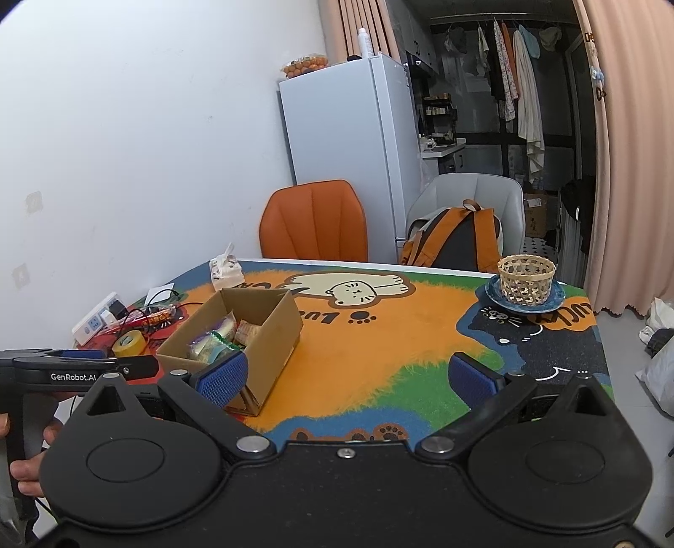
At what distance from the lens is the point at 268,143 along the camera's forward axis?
1.336 meters

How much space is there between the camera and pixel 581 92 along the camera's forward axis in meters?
1.899

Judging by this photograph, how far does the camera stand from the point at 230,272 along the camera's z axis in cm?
81.3

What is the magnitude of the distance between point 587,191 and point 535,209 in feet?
3.767

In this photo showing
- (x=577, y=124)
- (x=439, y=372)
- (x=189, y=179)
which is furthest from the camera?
(x=577, y=124)

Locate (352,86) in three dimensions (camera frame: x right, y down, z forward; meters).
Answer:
(0.027, -0.817, 1.170)

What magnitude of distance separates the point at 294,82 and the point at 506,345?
1.388m

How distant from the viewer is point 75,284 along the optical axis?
0.672 m

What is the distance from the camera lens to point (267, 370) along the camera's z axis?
1.416 feet

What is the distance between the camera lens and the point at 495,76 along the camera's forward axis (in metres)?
1.971

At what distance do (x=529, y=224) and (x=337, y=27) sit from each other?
226.7 centimetres

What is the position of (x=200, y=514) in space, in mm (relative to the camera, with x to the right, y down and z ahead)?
(-23, 38, 36)

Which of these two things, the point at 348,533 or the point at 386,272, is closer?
the point at 348,533

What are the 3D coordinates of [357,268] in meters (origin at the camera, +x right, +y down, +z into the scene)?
(0.029, -0.024, 0.811)

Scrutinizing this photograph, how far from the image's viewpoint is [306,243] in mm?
1407

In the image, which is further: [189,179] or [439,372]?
[189,179]

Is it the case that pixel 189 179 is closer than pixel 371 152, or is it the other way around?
pixel 189 179

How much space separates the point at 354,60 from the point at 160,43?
32.73 inches

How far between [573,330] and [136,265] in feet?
3.836

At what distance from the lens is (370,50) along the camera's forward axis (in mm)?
1237

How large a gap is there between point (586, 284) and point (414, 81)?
2.468 metres

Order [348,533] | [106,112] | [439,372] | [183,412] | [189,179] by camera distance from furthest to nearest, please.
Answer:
1. [189,179]
2. [106,112]
3. [439,372]
4. [183,412]
5. [348,533]

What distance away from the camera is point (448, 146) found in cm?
260.6
